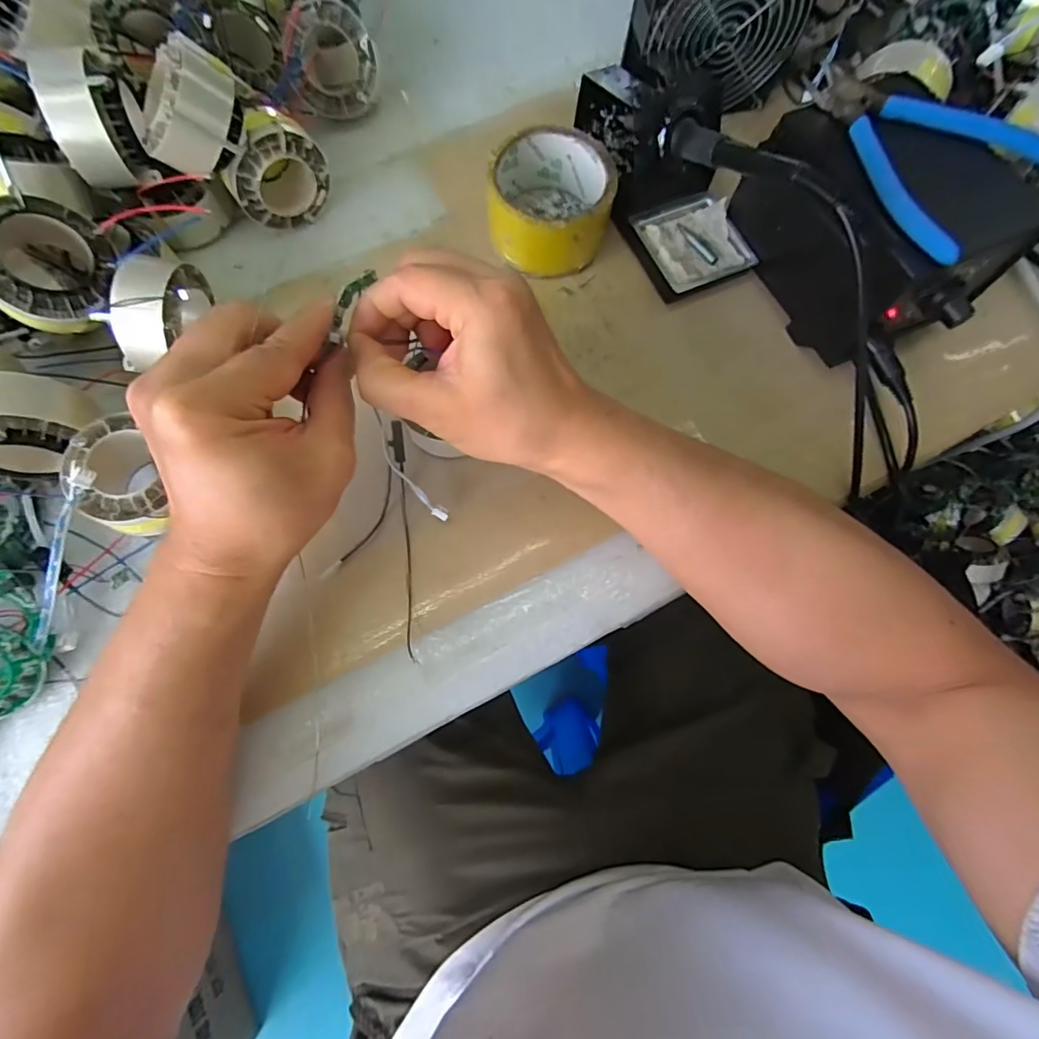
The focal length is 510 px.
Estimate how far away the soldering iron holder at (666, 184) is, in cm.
35.3
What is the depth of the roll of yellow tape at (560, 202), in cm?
35.8
